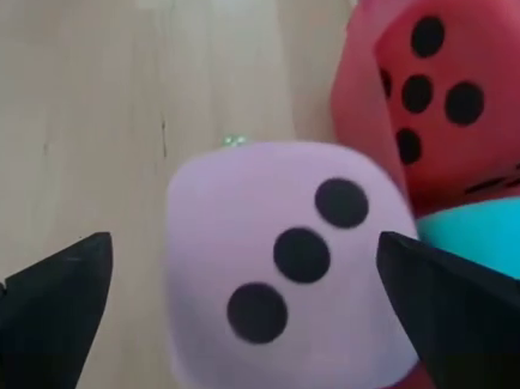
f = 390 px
Question: Does the red die at pixel [488, 48] lie on the left-hand or right-hand side of the gripper?
A) right B) left
Answer: A

Question: I need the approach-axis distance from the fingertips to the red die at pixel [488, 48].
A) 2.8 centimeters B) 5.1 centimeters C) 1.6 centimeters D) 0.9 centimeters
Answer: B

Question: In the wrist camera, up or down from the end effector centerline, how far is the red die at pixel [488, 48]?
A) 5.2 centimeters down B) 5.2 centimeters up
Answer: B

